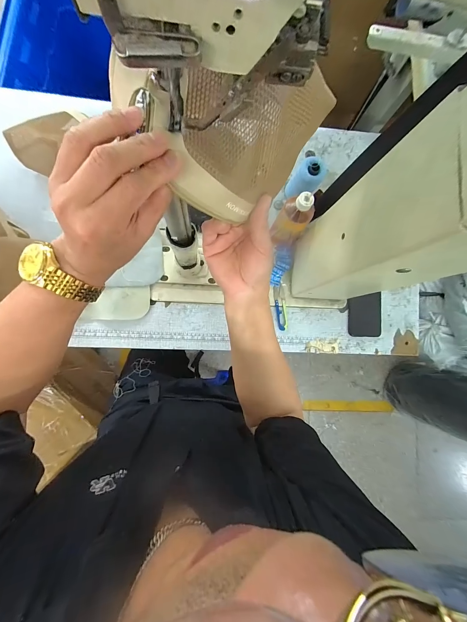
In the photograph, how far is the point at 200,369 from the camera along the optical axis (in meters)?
1.345

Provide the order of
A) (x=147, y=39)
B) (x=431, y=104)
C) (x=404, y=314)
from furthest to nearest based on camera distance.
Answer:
(x=404, y=314)
(x=431, y=104)
(x=147, y=39)

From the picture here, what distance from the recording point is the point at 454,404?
961 millimetres

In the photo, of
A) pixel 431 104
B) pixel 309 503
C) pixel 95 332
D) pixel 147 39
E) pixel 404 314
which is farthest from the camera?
pixel 404 314

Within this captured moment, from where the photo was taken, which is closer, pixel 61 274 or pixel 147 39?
pixel 147 39

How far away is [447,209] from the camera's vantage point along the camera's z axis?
238 millimetres

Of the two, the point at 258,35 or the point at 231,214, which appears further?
the point at 231,214

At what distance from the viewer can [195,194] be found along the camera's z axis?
0.746ft

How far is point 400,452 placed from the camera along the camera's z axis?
1313 mm

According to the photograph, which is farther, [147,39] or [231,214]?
[231,214]

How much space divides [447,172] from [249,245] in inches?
7.83

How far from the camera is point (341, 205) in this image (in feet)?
1.427

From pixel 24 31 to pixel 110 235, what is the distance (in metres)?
1.172

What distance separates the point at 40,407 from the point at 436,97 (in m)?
0.892

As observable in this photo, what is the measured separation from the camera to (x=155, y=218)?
22.6cm

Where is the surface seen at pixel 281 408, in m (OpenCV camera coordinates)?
(0.071, 0.145, 0.381)

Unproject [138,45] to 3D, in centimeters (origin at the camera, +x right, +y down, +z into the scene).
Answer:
(-4.3, -11.9, 11.6)

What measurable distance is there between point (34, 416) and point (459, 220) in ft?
2.749

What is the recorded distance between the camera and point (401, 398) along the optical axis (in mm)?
1278

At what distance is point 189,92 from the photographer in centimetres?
20.4

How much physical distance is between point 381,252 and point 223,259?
0.661 ft

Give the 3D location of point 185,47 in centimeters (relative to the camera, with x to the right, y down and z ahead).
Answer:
(-2.2, -12.0, 11.7)

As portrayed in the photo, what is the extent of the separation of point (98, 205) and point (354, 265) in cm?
34.2
